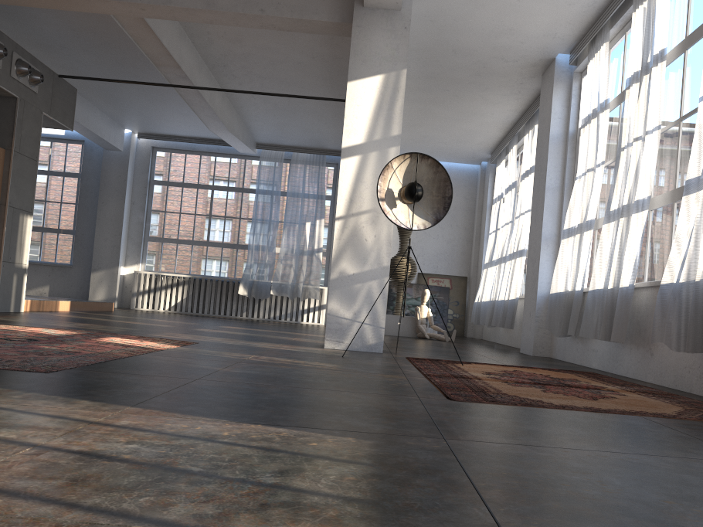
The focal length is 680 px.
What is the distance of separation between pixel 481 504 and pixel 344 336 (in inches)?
210

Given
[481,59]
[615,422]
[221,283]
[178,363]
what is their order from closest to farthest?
[615,422] → [178,363] → [481,59] → [221,283]

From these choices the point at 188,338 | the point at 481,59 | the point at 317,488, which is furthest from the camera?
the point at 481,59

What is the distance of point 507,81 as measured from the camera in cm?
1016

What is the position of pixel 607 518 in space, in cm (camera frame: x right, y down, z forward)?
(56, 56, 145)

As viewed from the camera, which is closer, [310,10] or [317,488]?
[317,488]

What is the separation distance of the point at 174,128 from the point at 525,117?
302 inches

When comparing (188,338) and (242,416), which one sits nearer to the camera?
(242,416)

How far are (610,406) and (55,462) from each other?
289 centimetres

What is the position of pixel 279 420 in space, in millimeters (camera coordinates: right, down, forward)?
(-252, 551, 2389)

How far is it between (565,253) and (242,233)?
30.2ft

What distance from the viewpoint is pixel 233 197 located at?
1592 centimetres

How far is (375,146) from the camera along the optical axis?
6940 mm

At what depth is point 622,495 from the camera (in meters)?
1.67

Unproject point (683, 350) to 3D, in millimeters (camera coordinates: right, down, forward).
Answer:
(2342, 612, 4703)

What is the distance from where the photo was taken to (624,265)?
6.03 metres

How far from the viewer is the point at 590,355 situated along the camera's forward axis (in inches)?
285

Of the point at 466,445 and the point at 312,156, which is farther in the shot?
the point at 312,156

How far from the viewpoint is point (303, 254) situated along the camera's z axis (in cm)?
1532

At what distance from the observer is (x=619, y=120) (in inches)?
290

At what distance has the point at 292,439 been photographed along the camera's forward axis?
2.08 m

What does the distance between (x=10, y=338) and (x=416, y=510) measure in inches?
164

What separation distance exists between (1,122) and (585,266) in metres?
7.34
